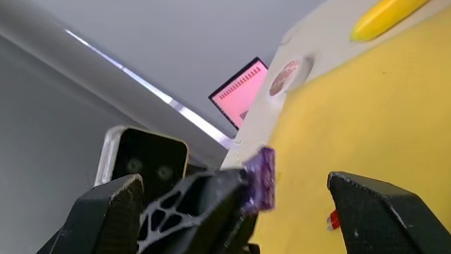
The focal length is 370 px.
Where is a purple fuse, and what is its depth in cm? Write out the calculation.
Location: (258, 169)
Edge pixels: (259, 153), (259, 211)
Size in the image = 211 - 153 = 58 px
True size ~ 1.7 cm
Depth = focal length * true size / size in the image = 370 * 1.7 / 58 = 10.8 cm
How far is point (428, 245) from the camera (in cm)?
6.3
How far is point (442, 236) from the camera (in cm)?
6.5
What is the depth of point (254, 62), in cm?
102.3
